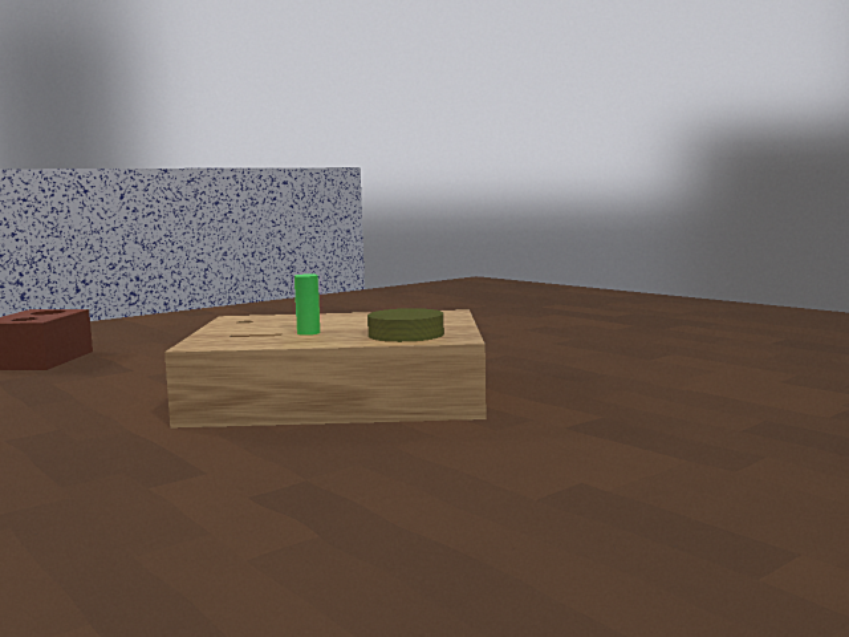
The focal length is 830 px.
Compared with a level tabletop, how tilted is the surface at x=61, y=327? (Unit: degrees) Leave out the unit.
90
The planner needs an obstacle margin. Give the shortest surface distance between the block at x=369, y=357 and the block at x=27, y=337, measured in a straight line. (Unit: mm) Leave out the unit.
153
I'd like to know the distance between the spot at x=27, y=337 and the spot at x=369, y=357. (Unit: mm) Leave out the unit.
332
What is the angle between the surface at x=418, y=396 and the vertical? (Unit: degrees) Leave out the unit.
0
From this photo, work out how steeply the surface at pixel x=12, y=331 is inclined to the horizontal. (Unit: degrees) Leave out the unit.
90
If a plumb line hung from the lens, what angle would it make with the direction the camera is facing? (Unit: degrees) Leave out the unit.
81
